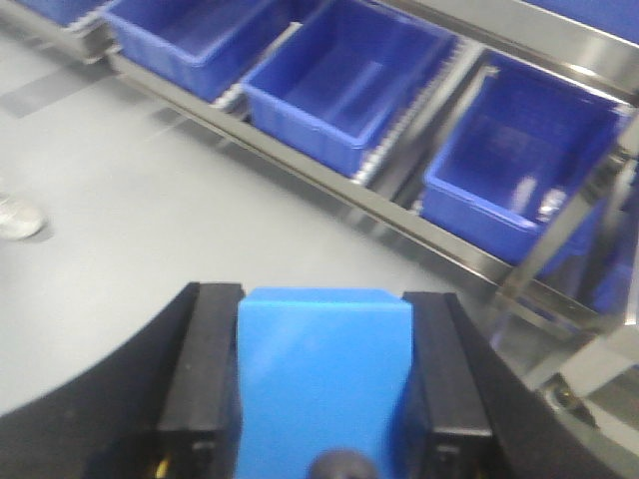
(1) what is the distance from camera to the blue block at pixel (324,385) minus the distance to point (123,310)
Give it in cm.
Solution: -115 cm.
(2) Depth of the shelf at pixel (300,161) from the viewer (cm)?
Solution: 126 cm.
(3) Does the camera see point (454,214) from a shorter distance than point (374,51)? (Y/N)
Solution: Y.
